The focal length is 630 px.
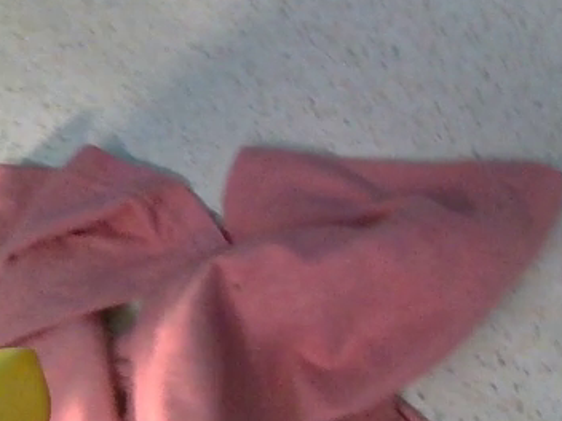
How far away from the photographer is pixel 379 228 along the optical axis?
260 millimetres

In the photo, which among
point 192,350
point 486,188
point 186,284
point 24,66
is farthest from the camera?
point 24,66

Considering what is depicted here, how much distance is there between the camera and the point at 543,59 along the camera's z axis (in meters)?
0.326

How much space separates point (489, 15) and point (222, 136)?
6.71 inches

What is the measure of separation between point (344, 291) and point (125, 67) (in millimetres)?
229

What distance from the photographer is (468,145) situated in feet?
1.063

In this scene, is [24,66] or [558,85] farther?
[24,66]

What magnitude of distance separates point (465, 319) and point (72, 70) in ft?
0.969

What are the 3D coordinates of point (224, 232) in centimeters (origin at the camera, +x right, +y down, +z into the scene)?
(-3.0, 1.1, 34.4)

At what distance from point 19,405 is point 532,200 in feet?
0.813

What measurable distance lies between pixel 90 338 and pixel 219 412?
0.347ft

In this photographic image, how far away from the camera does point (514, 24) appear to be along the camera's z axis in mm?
337

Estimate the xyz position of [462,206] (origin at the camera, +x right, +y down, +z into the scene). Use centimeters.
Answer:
(8.4, -0.2, 28.5)

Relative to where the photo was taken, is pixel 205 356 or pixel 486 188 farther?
pixel 486 188

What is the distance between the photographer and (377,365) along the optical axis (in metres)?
0.259

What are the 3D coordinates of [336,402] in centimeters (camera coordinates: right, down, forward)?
(2.3, 7.7, 25.8)

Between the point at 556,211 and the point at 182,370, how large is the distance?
0.605ft

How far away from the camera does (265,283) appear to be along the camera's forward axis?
0.259m

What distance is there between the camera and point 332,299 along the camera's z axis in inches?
10.12

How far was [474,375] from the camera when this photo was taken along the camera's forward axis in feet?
0.952

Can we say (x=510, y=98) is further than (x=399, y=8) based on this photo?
No

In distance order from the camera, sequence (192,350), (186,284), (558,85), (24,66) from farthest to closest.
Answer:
(24,66)
(558,85)
(186,284)
(192,350)

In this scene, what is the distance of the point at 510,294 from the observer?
0.296 meters
